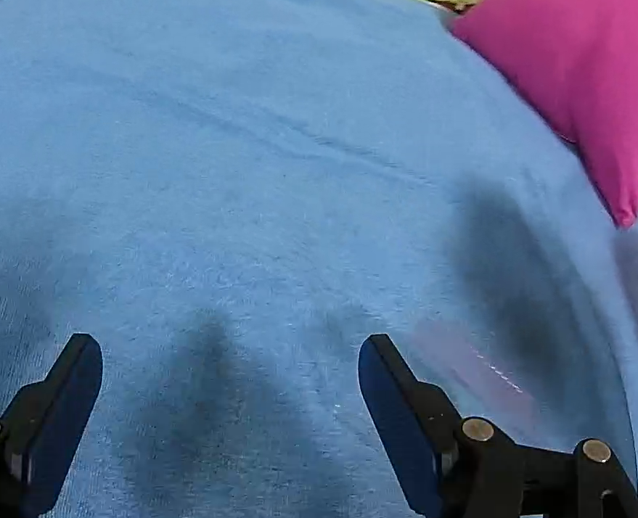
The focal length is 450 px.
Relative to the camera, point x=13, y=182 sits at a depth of 18.8 centimeters.
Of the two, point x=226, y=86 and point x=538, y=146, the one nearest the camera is point x=226, y=86.
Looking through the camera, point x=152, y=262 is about 19.5 centimeters away.
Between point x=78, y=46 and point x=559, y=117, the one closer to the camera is point x=78, y=46.
